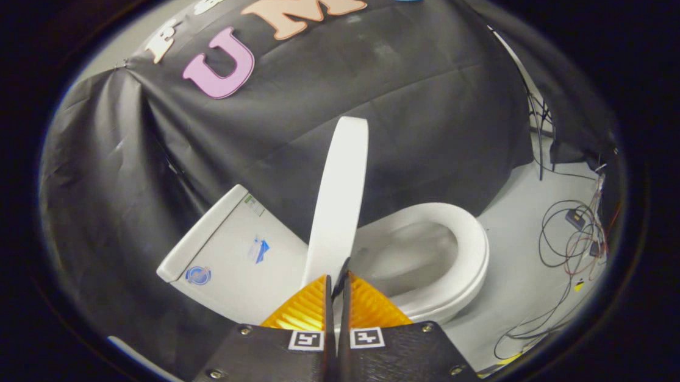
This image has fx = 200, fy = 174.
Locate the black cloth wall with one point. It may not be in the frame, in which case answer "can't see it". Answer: [404, 108]
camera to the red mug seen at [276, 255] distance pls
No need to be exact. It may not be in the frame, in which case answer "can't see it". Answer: can't see it
